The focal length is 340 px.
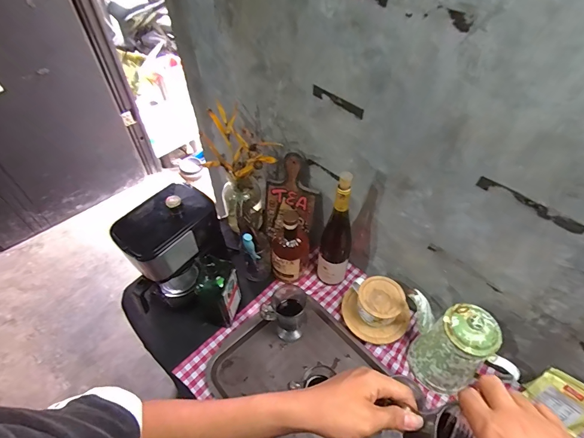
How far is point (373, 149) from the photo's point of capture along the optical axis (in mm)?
631

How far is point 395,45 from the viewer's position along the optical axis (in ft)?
1.606

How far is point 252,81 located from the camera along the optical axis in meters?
0.773

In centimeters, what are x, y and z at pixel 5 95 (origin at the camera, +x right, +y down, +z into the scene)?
(-93.7, -40.3, 110.2)

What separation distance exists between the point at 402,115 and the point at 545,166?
8.31 inches

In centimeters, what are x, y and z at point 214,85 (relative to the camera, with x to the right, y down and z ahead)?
(-21.0, -36.0, 91.3)

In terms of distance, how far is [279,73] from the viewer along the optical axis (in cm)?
69.5

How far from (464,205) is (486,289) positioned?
17.4 cm

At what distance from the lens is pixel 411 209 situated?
64.7 centimetres

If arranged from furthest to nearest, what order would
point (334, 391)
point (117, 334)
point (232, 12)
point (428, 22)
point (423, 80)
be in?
point (117, 334) > point (232, 12) > point (423, 80) > point (428, 22) > point (334, 391)

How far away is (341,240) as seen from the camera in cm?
75.3

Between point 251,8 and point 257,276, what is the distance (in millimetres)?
584

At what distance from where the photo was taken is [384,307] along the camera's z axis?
71.2 cm

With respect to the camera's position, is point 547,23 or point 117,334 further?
point 117,334

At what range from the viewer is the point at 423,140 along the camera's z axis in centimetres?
54.9

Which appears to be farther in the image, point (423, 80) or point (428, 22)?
point (423, 80)

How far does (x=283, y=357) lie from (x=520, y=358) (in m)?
0.484

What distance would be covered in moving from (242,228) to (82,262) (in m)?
1.185

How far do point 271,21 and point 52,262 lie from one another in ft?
4.764

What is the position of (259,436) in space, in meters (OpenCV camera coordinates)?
(-0.033, 0.228, 0.353)

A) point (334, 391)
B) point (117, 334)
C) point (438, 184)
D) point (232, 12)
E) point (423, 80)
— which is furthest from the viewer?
point (117, 334)

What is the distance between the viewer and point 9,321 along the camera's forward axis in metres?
1.344

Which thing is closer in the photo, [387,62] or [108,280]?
[387,62]
